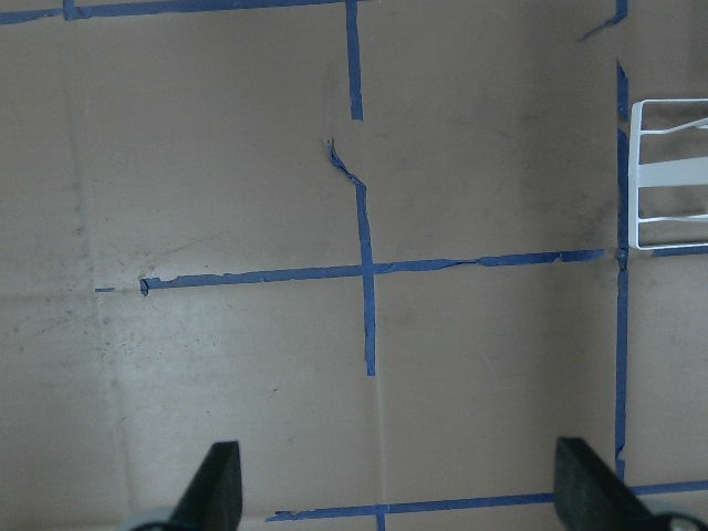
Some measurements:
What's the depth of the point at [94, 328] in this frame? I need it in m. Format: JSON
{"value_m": 0.470}
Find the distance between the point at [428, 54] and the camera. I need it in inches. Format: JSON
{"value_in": 17.6}
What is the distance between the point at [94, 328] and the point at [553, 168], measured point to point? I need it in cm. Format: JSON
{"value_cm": 44.4}
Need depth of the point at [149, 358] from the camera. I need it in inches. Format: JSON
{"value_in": 18.7}
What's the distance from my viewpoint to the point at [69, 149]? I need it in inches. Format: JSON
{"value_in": 17.7}
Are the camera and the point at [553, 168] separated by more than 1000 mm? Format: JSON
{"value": false}
